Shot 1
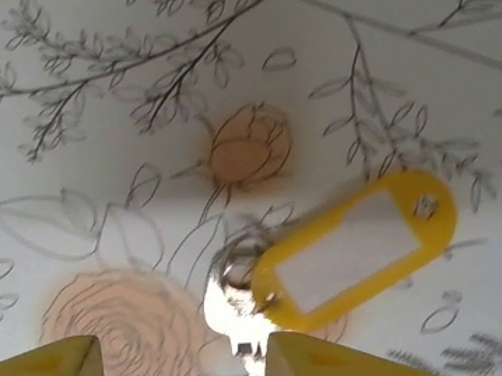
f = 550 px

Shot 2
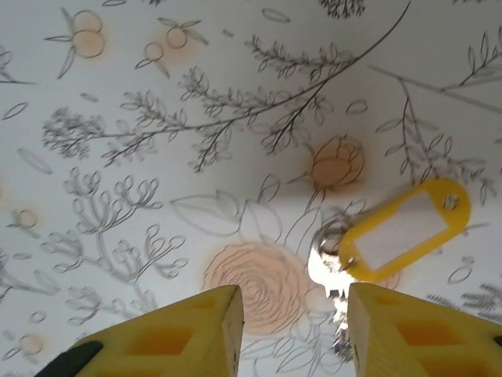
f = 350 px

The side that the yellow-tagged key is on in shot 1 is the right.
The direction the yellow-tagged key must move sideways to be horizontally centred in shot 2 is left.
